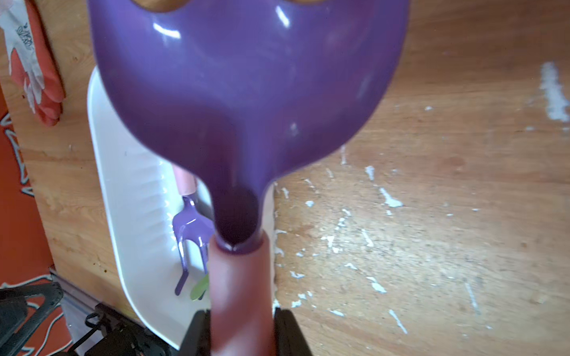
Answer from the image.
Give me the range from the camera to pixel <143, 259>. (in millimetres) approximately 278 mm
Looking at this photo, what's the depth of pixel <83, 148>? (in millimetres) approximately 357 mm
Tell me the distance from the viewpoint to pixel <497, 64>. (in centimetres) approximately 15.1 cm
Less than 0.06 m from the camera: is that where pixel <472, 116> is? no
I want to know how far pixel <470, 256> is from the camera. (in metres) approximately 0.179 m
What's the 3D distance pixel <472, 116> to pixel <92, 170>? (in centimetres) approximately 43.5 cm
